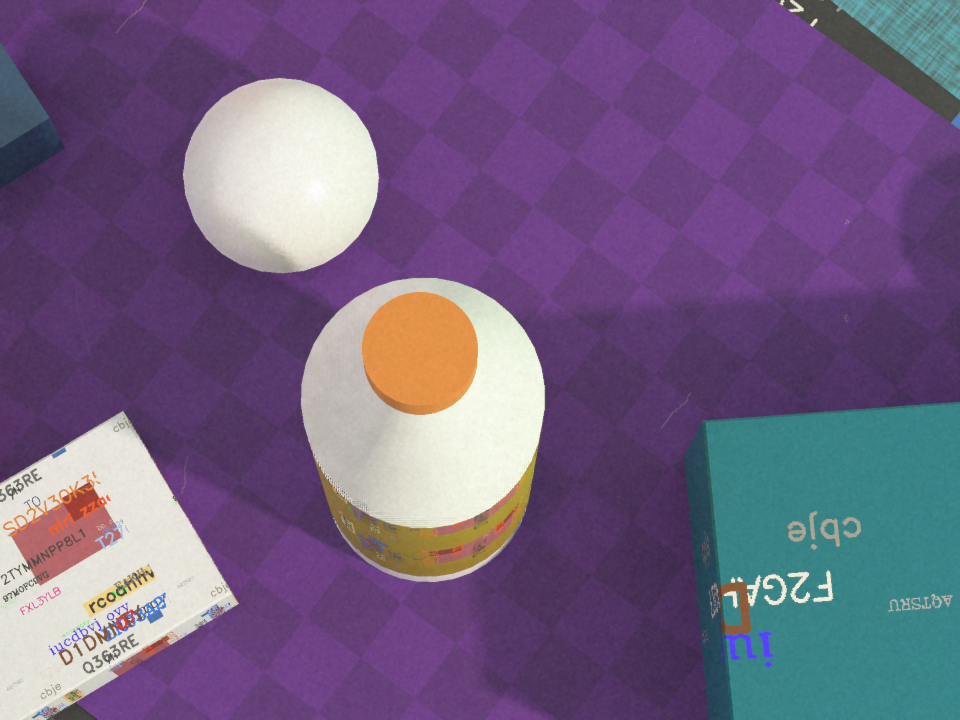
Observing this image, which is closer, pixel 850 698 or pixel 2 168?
pixel 850 698

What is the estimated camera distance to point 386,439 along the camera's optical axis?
0.72 m

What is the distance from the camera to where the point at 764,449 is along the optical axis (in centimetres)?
83.1

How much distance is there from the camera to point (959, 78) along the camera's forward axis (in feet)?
5.31

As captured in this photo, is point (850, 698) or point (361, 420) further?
point (850, 698)

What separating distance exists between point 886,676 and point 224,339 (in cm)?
25.2

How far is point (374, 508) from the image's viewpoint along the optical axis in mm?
749

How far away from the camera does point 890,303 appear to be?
913 millimetres

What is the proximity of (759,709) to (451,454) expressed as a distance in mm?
153

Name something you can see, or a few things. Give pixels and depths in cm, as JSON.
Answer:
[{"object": "bottle", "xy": [424, 426], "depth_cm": 71.3}]

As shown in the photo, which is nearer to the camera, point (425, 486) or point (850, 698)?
point (425, 486)

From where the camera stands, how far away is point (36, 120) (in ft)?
2.90

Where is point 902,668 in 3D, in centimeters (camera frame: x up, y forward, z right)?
(-9.4, 81.8, 12.9)

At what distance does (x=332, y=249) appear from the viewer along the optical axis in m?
0.88

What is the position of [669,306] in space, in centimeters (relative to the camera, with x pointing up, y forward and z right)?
(1.8, 91.2, 6.5)

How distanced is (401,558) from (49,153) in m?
0.20

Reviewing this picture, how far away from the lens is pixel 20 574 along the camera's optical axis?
86.1cm

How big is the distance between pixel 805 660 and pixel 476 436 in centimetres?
15.4
